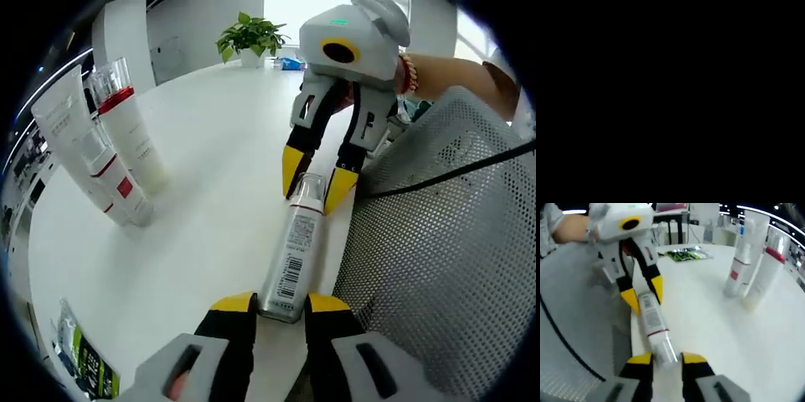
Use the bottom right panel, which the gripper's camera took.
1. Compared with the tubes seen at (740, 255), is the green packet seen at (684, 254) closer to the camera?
no
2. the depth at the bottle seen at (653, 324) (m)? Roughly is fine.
It's about 0.12 meters away.
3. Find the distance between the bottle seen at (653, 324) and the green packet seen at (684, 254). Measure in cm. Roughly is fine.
~32 centimeters
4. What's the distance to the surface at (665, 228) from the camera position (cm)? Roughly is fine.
Estimated at 147 centimeters.
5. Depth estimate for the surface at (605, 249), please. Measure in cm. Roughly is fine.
It's roughly 11 centimeters from the lens.
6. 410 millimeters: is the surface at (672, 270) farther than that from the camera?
no
